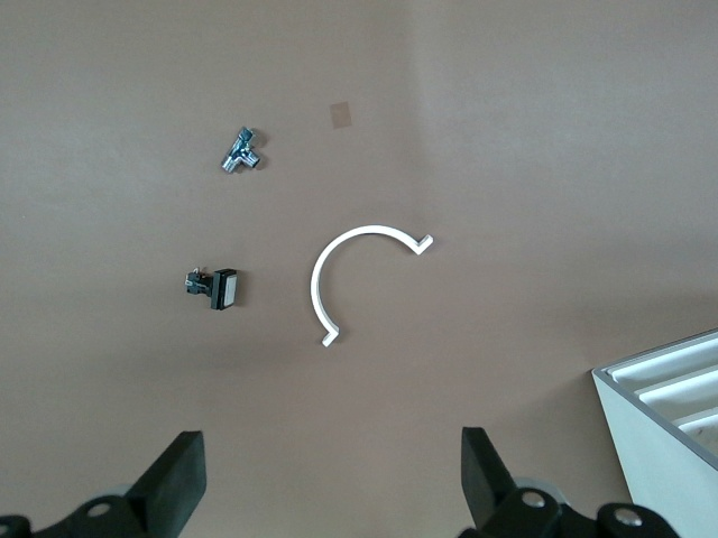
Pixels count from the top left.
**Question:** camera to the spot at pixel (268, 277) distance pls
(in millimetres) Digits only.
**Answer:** 581

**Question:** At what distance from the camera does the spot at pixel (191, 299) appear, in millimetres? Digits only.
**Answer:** 588

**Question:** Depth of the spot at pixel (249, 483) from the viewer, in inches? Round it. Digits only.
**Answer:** 25

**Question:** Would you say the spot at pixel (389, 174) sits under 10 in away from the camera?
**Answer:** No.

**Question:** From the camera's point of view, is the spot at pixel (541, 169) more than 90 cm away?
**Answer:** No.

